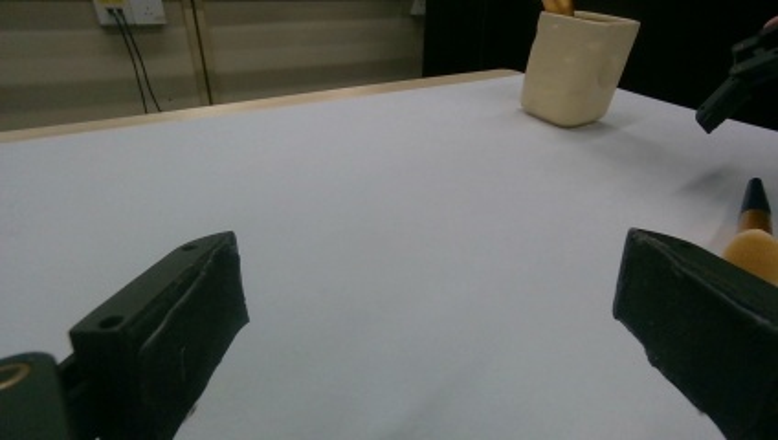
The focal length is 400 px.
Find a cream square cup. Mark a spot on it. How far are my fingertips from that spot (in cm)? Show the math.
Where the fingertips would meet: at (423, 246), depth ≈ 11.4 cm
Cream square cup: at (582, 46), depth ≈ 39.5 cm
Forward = object depth - fingertip depth = 39.5 - 11.4 = 28.1 cm
Right of the fingertips ≈ 18.3 cm
Down from the fingertips ≈ -18.1 cm
Total distance = sqrt(forward^2 + right^2 + down^2) = sqrt(28.1^2 + 18.3^2 + (-18.1)^2) = 38.1 cm
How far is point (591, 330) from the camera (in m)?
0.202
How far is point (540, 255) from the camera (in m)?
0.250
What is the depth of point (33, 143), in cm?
32.8
